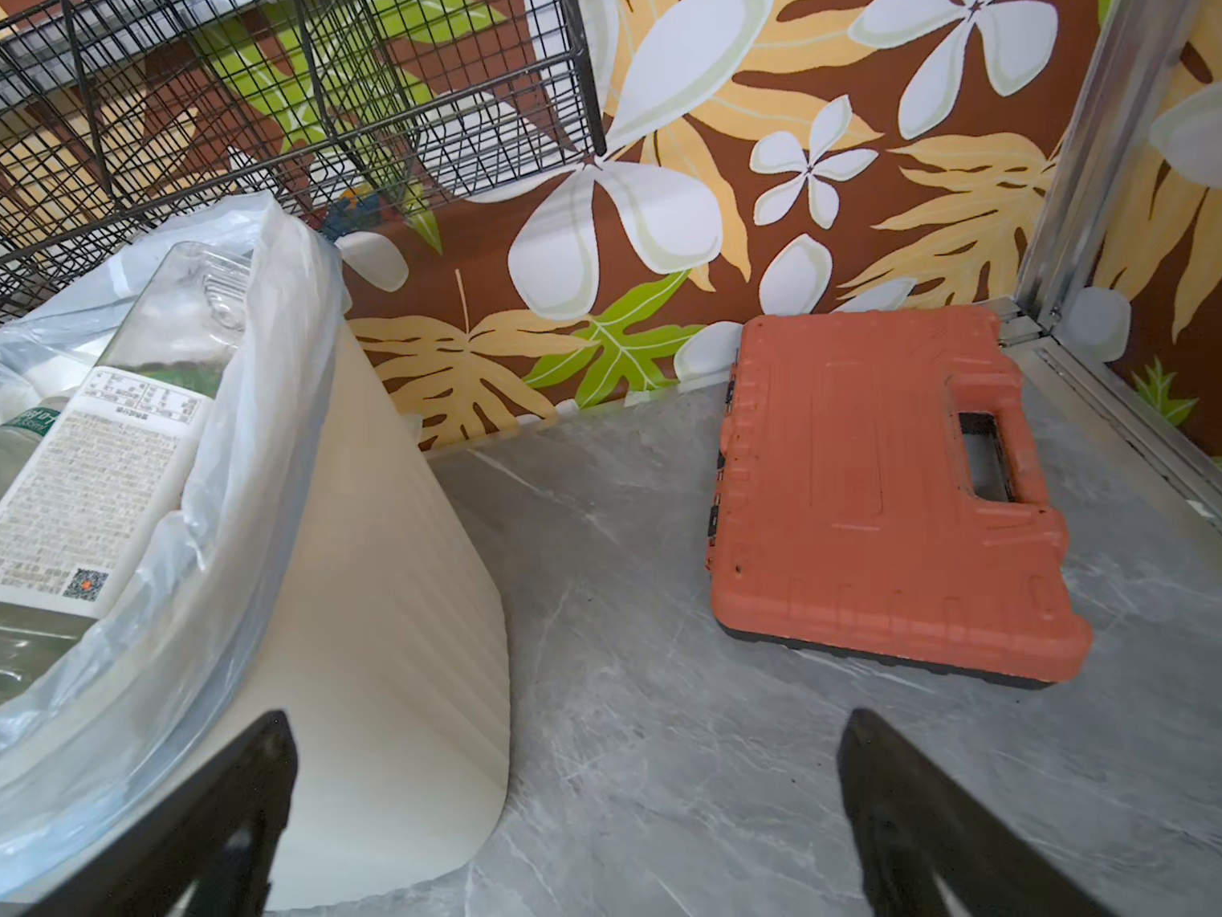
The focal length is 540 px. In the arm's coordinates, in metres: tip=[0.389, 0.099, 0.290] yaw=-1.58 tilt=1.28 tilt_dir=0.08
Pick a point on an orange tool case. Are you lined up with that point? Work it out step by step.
Orange tool case: pixel (859, 550)
Where the gripper would land, going straight down: below the picture
Offset right in the picture ~ 0.121 m
Offset up in the picture ~ 0.159 m
Picture right, in the arm's axes = (cos(yaw), sin(yaw)) = (cos(-1.58), sin(-1.58)) = (-0.009, -1.000)
Picture up, in the arm's axes = (-sin(yaw), cos(yaw)) = (1.000, -0.009)
Move = offset right * picture right + offset up * picture up = 0.121 * (-0.009, -1.000) + 0.159 * (1.000, -0.009) = (0.158, -0.122) m
Target = tip + move = (0.389, 0.099) + (0.158, -0.122) = (0.547, -0.023) m
Length of the move = sqrt(0.158**2 + (-0.122)**2) = 0.200 m
Lined up (within 0.02 m)? 0.200 >= 0.02, so no
